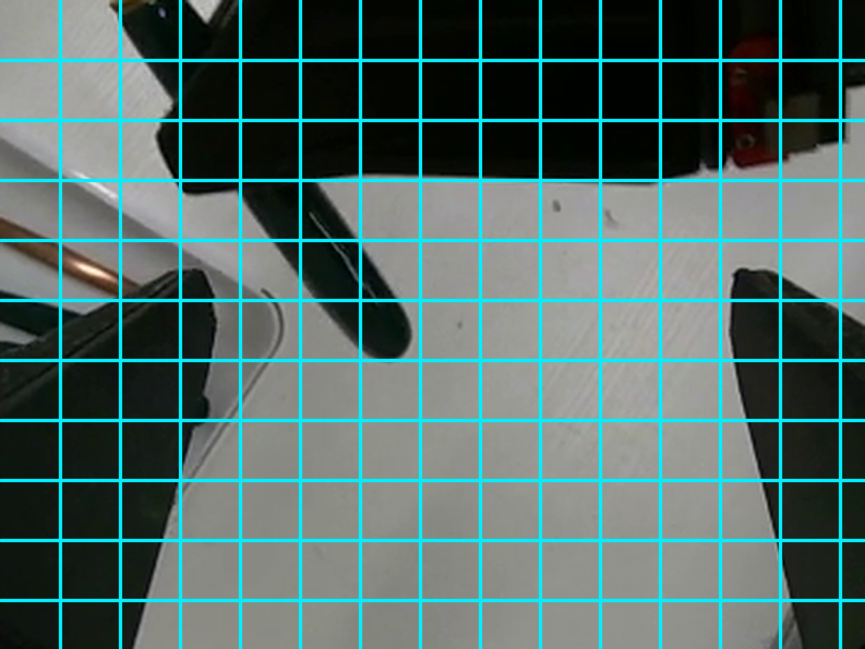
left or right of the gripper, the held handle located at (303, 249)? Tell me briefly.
To center on the held handle located at (303, 249), the arm must translate left.
